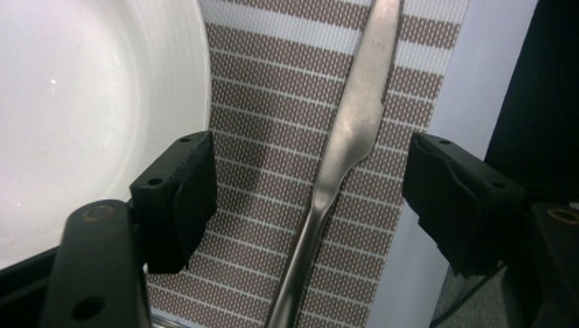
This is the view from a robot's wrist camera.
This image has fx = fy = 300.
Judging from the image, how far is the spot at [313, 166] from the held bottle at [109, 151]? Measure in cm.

I don't see a held bottle.

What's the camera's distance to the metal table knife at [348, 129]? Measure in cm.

Estimated at 13.8cm.

